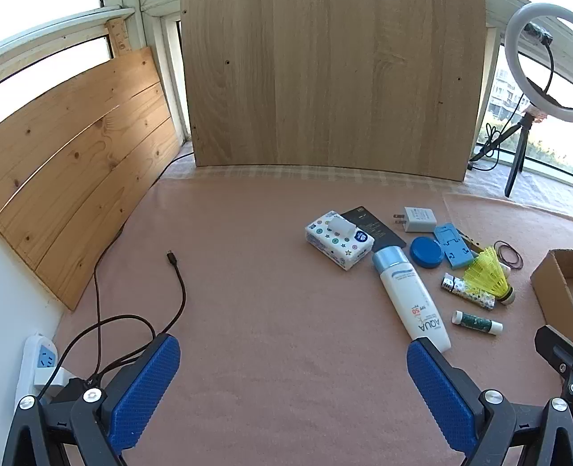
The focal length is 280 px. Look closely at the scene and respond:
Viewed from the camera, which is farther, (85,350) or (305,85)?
(305,85)

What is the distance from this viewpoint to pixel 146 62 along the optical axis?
0.438 m

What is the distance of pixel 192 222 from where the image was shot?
41.8cm

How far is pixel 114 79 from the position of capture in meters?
0.361

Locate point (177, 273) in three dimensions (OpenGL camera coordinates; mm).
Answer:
(-147, -52, -344)

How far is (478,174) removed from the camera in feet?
1.648

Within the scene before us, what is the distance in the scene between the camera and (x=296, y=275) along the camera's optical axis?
0.336 metres

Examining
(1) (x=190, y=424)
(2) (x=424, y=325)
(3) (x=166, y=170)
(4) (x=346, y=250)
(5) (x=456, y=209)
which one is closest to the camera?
(1) (x=190, y=424)

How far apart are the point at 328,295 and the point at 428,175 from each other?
346 millimetres

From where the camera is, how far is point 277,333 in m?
0.281

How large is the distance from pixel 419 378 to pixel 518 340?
29.5 cm

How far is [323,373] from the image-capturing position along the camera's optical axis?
0.247 meters

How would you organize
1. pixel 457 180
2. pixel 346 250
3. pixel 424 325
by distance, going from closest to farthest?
pixel 424 325
pixel 346 250
pixel 457 180

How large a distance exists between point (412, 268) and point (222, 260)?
0.243 meters

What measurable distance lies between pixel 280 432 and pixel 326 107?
479mm

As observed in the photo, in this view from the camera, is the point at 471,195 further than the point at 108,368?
Yes

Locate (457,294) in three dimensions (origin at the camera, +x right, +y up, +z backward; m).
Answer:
(0.219, -0.075, -0.297)

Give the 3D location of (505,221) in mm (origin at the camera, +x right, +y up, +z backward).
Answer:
(402, 30, -387)

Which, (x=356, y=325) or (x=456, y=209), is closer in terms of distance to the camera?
(x=356, y=325)

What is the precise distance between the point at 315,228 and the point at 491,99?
55.4 cm

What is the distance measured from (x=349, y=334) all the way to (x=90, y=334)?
0.331 metres

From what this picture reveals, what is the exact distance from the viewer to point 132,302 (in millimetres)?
315

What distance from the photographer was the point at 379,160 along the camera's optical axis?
0.487m
